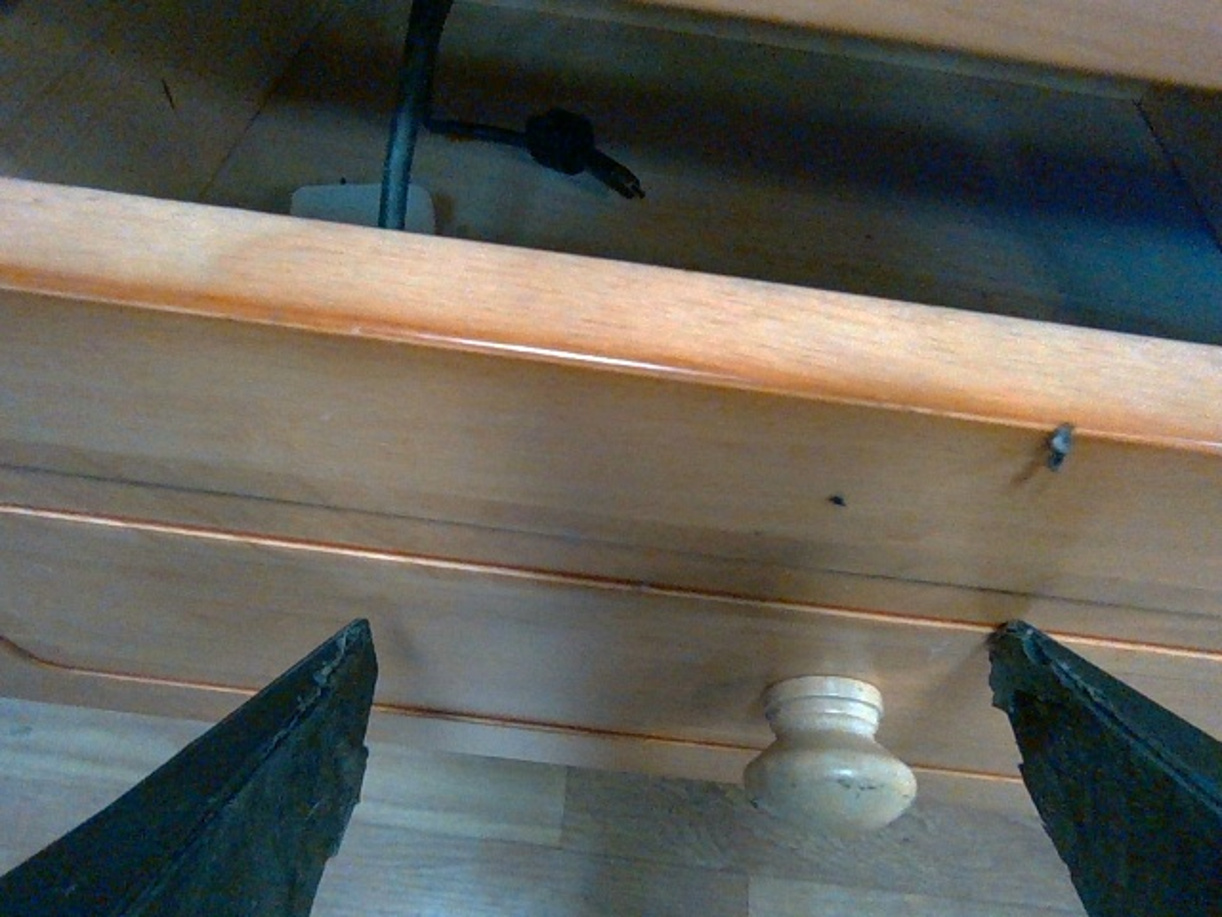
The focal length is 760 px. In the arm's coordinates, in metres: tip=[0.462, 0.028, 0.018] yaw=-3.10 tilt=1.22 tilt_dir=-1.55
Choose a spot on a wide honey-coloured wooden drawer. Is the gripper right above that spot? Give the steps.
Wide honey-coloured wooden drawer: at (575, 383)
Spot straight below the gripper: (671, 638)
Error right in the picture ≈ -0.014 m
Error up in the picture ≈ 0.002 m
Picture right, in the arm's axes = (cos(yaw), sin(yaw)) = (cos(-3.10), sin(-3.10)) = (-0.999, -0.042)
Picture up, in the arm's axes = (-sin(yaw), cos(yaw)) = (0.042, -0.999)
Move = error right · picture right + error up · picture up = -0.014 · (-0.999, -0.042) + 0.002 · (0.042, -0.999) = (0.014, -0.001) m
Target = tip + move = (0.462, 0.028) + (0.014, -0.001) = (0.476, 0.027) m
Length of the move = √(0.014² + (-0.001)²) = 0.014 m
Lined up (within 0.02 m)? 0.014 < 0.02, so yes
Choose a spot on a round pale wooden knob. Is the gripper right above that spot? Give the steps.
Round pale wooden knob: at (831, 751)
Spot straight below the gripper: (671, 638)
Error right in the picture ≈ 0.022 m
Error up in the picture ≈ -0.012 m
Picture right, in the arm's axes = (cos(yaw), sin(yaw)) = (cos(-3.10), sin(-3.10)) = (-0.999, -0.042)
Picture up, in the arm's axes = (-sin(yaw), cos(yaw)) = (0.042, -0.999)
Move = error right · picture right + error up · picture up = 0.022 · (-0.999, -0.042) + (-0.012) · (0.042, -0.999) = (-0.022, 0.011) m
Target = tip + move = (0.462, 0.028) + (-0.022, 0.011) = (0.440, 0.039) m
Length of the move = √((-0.022)² + 0.011²) = 0.025 m
Lined up (within 0.02 m)? 0.025 ≥ 0.02, so no
